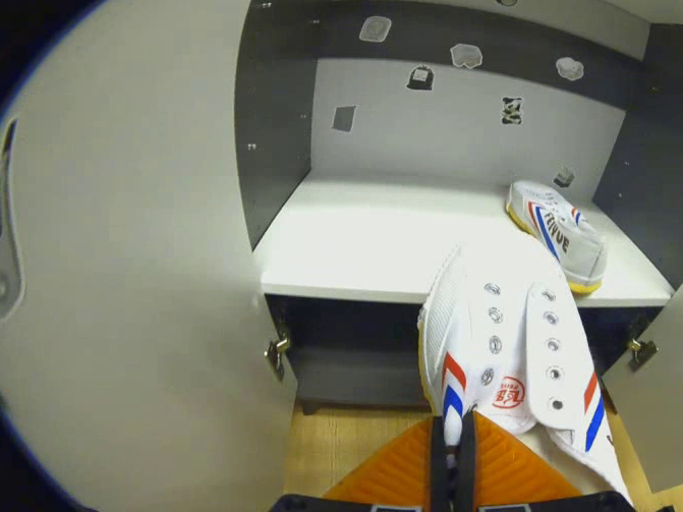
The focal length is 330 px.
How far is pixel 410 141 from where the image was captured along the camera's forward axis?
0.517m

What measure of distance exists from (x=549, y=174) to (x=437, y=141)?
237mm

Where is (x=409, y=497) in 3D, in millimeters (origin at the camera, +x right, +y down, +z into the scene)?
(12, 77, 68)

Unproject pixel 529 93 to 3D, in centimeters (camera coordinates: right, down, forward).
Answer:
(28.7, -32.4, 41.8)

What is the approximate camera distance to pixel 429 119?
0.486 meters

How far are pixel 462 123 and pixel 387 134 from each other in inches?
5.08

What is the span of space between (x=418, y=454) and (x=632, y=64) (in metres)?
0.713

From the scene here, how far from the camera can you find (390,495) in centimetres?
7.0

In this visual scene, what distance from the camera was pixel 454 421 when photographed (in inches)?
4.30

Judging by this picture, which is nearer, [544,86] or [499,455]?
[499,455]

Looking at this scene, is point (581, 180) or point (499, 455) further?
point (581, 180)

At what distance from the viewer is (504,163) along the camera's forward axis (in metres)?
0.518

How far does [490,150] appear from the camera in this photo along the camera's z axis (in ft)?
1.656

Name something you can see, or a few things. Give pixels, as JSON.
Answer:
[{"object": "white canvas shoe", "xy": [507, 347]}]

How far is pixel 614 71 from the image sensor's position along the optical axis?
0.337 metres

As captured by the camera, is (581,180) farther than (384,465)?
Yes

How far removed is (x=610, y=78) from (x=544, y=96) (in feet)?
0.482

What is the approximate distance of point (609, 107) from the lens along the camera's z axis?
389mm
